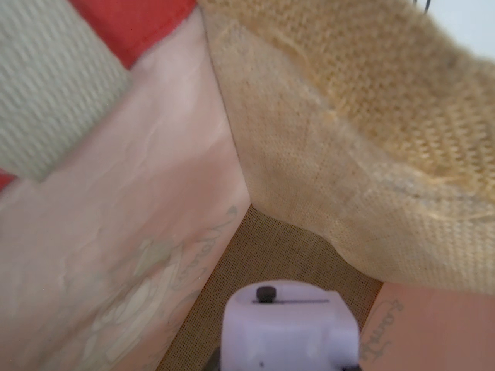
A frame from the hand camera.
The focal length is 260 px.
Approaching the lilac flashlight seen at column 286, row 335 to sweep it over to the cream handle seen at column 5, row 90: come at it from the right or left, in camera terms?
Right

If the image were displayed upside down on a monitor, which of the cream handle seen at column 5, row 90 or the lilac flashlight seen at column 286, row 335 would a viewer see further up the screen?
The lilac flashlight

When packing items in order from the camera's right side to its left side, would the gripper be packed after the cream handle seen at column 5, row 90?
No

If pixel rows were numbered from the bottom of the photo upward, which of the cream handle seen at column 5, row 90 or the lilac flashlight seen at column 286, row 335 would sit on a higher-numbered row?
The cream handle

